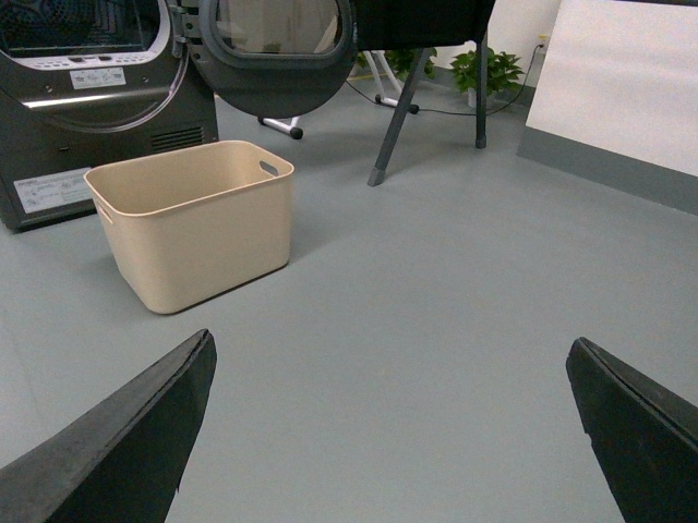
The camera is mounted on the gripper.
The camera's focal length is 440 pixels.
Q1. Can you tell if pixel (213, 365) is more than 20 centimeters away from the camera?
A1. Nope.

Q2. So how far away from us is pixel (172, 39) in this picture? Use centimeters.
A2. 113.4 centimeters.

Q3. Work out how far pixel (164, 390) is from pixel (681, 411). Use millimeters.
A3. 90 millimeters.

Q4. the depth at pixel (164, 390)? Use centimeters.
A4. 7.7 centimeters.

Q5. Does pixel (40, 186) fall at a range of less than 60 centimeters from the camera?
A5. Nope.

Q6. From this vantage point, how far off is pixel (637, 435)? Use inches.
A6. 3.1 inches.

